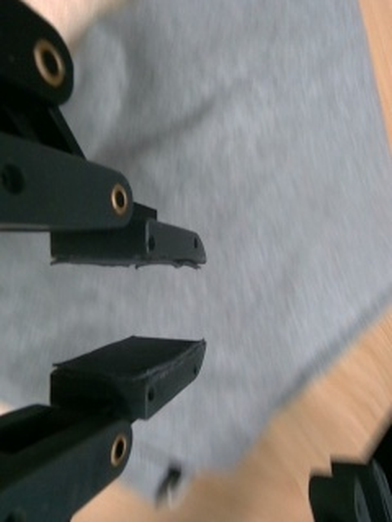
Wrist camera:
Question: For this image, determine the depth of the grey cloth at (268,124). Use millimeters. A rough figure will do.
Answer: 189

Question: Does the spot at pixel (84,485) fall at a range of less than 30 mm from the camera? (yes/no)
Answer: No.

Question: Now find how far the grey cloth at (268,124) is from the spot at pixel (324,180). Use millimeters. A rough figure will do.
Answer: 61

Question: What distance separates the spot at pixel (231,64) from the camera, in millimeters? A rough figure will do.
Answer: 168

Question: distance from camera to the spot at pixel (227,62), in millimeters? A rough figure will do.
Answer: 167

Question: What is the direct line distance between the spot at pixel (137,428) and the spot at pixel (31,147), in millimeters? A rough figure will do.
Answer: 177

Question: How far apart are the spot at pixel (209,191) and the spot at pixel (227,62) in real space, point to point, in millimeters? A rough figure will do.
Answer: 60

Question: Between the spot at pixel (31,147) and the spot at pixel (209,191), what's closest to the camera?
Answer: spot at pixel (31,147)

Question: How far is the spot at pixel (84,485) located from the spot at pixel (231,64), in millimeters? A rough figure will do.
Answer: 174

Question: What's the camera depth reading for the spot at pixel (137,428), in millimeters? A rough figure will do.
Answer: 191

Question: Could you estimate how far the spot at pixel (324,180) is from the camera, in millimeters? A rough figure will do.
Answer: 227

